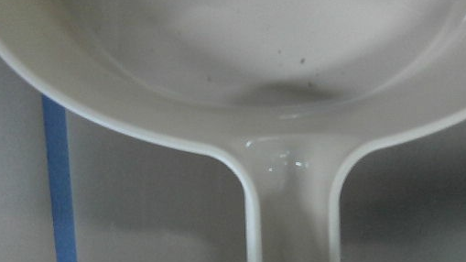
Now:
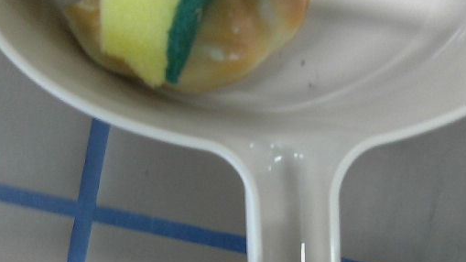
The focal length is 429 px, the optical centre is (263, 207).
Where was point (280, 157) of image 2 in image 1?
moved
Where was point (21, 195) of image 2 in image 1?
out of view
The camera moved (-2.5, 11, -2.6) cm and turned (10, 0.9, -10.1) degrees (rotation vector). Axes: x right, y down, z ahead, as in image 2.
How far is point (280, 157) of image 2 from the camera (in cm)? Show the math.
Match in image 1: it moved, so can't triangulate
Depth ≈ 14.7 cm
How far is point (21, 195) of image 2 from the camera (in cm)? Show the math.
Match in image 1: out of view, so can't triangulate
Depth ≈ 23.4 cm
